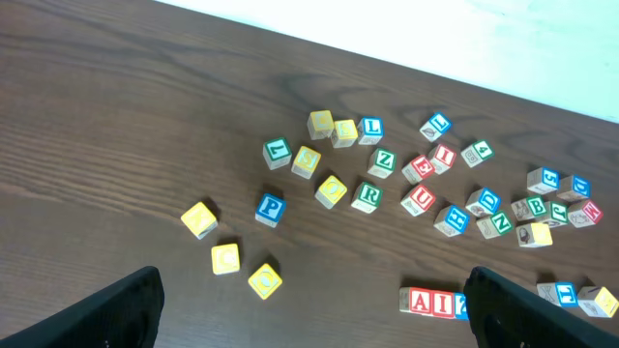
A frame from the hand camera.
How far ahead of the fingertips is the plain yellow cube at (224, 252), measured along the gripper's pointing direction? 21.6 cm
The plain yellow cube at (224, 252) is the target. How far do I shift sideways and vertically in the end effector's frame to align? 10.1 cm left; 17.0 cm down
